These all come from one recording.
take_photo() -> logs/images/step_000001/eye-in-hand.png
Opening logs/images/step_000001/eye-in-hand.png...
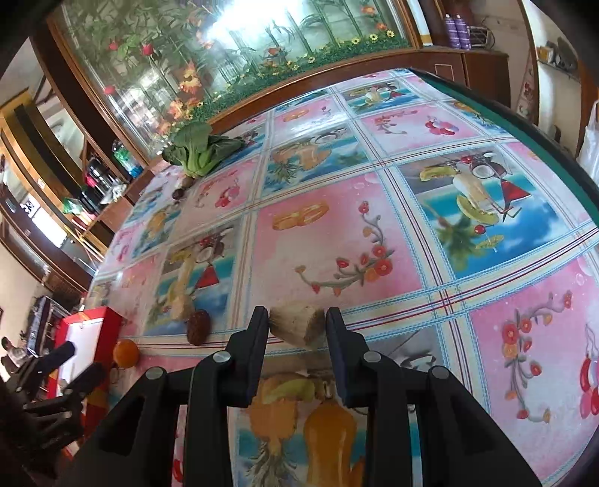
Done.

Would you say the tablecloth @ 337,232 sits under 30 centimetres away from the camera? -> yes
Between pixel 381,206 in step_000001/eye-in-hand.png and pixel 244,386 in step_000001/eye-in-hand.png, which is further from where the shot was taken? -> pixel 381,206 in step_000001/eye-in-hand.png
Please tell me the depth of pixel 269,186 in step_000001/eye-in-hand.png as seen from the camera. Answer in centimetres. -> 25.3
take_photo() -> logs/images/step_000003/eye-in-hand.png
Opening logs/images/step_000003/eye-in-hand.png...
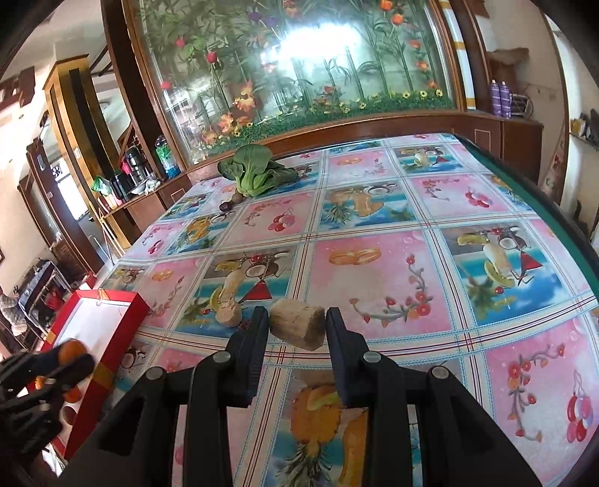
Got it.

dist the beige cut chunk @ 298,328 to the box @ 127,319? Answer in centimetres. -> 23.4
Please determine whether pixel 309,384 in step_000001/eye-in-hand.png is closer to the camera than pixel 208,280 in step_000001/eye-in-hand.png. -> yes
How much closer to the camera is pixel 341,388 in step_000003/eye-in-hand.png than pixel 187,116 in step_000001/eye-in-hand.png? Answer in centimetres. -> 94.5
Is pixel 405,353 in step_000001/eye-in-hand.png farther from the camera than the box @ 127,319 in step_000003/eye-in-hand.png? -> no
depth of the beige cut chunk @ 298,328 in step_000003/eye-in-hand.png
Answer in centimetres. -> 11.0
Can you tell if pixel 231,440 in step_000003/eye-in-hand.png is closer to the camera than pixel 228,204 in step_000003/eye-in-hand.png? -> yes
